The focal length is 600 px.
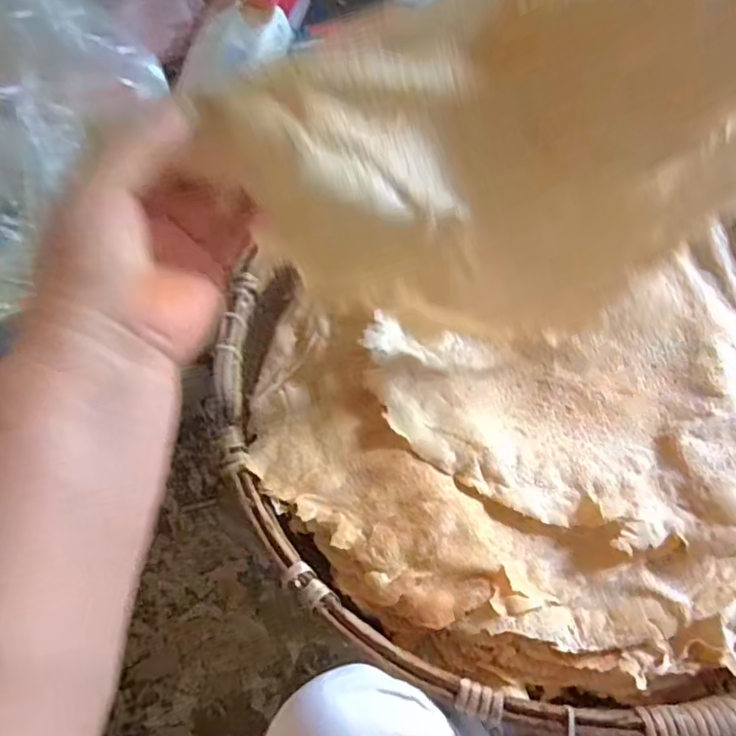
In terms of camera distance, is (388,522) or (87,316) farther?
(388,522)

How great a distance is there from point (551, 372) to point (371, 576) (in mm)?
285

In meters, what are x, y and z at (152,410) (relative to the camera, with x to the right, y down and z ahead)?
(-0.086, 0.018, 0.251)

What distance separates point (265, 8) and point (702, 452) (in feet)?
2.303

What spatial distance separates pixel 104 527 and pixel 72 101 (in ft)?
1.902

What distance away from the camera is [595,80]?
0.327 meters

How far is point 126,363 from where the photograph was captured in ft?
0.786

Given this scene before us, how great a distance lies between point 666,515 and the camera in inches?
20.41

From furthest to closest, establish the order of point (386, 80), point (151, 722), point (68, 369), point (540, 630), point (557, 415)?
point (151, 722), point (557, 415), point (540, 630), point (386, 80), point (68, 369)

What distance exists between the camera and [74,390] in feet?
0.737

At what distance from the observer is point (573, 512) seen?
53.6 cm

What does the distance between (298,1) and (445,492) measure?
26.97 inches

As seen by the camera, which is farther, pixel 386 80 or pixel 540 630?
pixel 540 630

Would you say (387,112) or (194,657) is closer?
(387,112)

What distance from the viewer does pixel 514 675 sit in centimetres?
49.3

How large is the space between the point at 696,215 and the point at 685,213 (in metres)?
0.022

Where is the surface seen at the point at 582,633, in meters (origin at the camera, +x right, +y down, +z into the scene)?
(0.182, 0.225, 0.480)

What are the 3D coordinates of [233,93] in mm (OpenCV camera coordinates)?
(-56, -117, 273)

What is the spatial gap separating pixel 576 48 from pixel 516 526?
0.388 meters

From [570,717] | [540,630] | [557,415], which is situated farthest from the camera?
[557,415]

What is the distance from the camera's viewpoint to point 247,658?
86.6cm

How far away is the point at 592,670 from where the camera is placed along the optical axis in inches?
18.69

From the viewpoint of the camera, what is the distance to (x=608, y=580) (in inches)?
19.84
